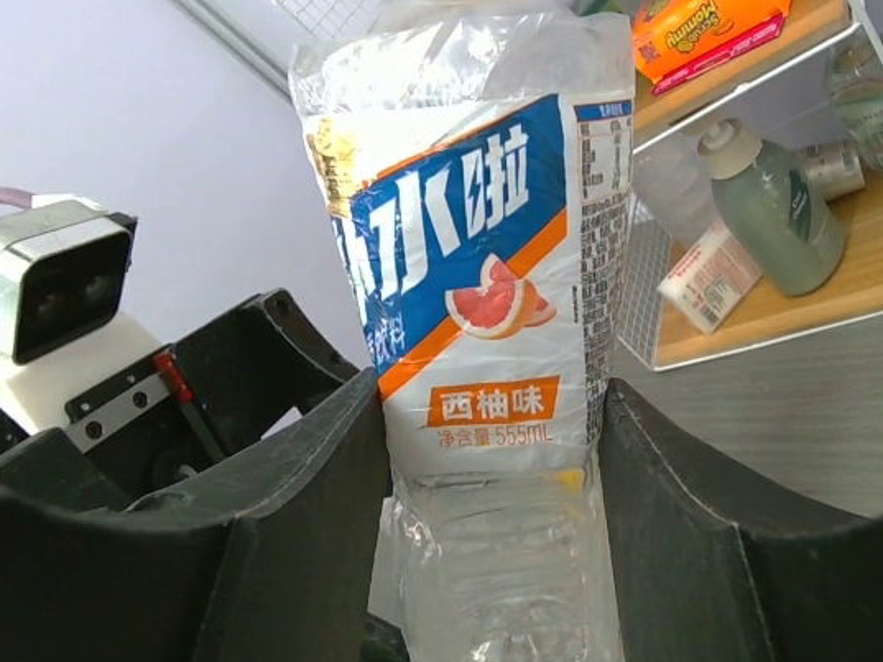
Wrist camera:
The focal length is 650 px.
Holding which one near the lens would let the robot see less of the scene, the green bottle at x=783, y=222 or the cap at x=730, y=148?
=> the green bottle
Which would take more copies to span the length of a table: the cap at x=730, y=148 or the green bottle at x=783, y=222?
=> the cap
